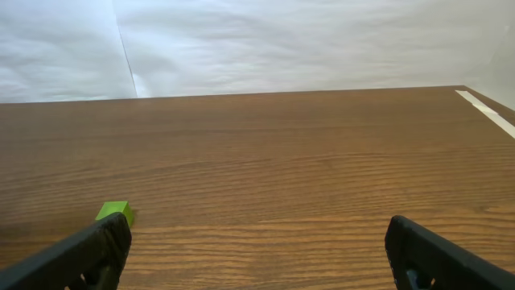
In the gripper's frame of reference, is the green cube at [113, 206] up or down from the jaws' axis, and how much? Down by 0.130 m
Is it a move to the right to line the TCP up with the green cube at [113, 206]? No
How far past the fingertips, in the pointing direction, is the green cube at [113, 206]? 0.159 m
